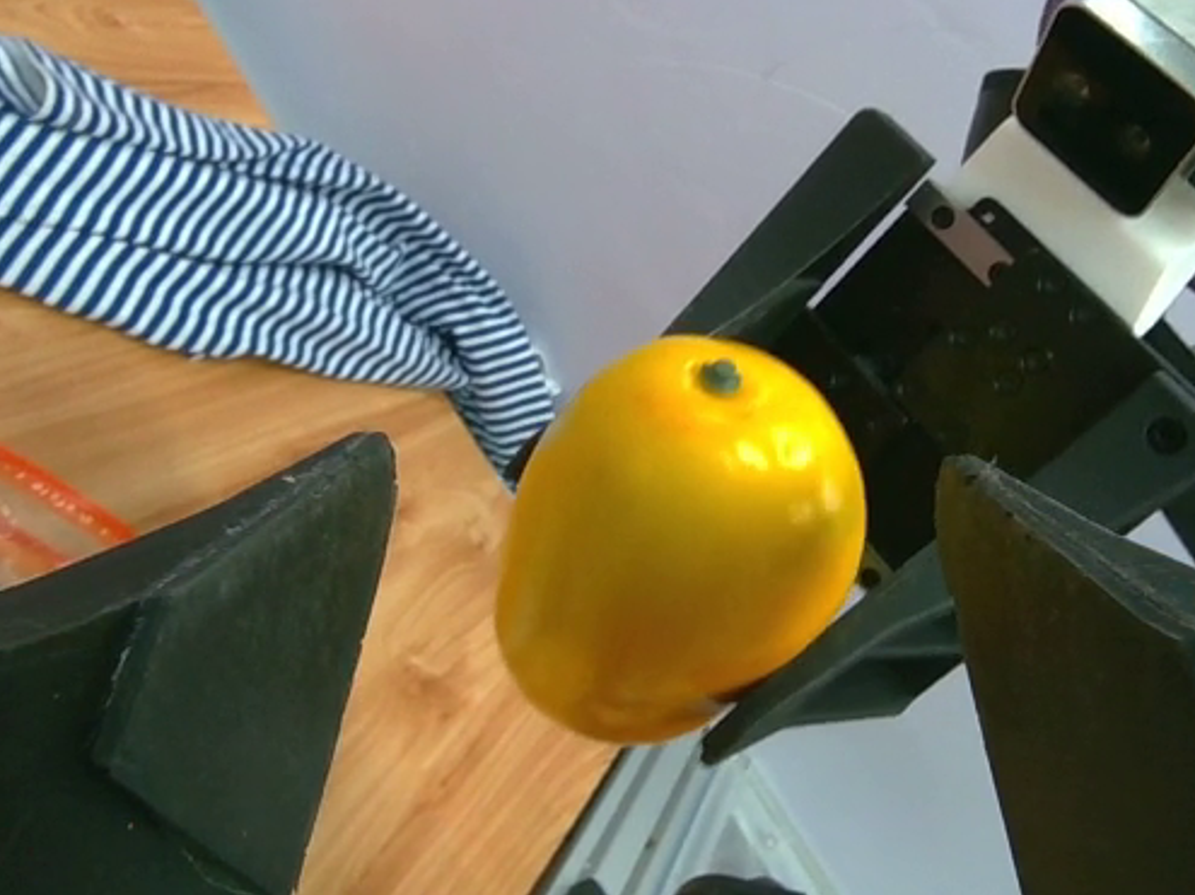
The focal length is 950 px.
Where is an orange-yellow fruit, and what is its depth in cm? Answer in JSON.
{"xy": [686, 531], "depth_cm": 14.6}
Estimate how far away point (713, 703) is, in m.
0.176
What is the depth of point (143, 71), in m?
0.572
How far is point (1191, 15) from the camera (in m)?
0.198
